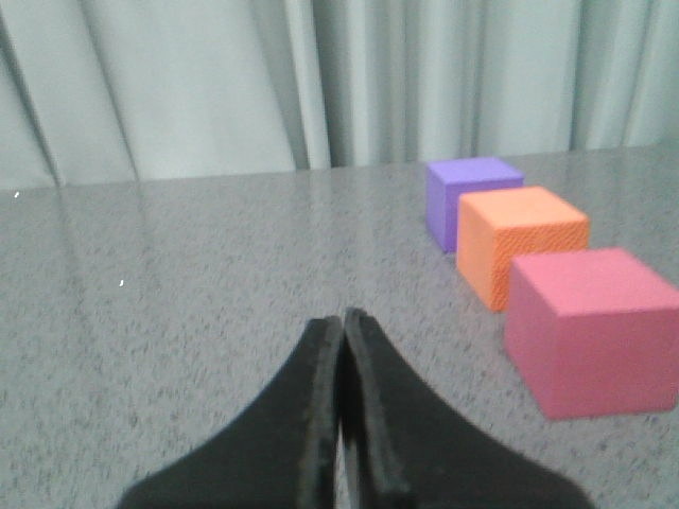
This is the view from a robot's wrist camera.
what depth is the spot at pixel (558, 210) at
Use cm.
It's 32.6 cm away.
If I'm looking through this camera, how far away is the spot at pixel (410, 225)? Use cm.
It's 47.2 cm away.
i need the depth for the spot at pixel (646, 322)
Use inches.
Close to 8.8 in.
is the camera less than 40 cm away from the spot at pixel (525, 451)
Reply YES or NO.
YES
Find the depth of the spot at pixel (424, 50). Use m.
0.626 m.
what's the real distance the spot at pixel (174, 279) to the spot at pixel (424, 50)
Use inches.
The distance is about 16.1 in.
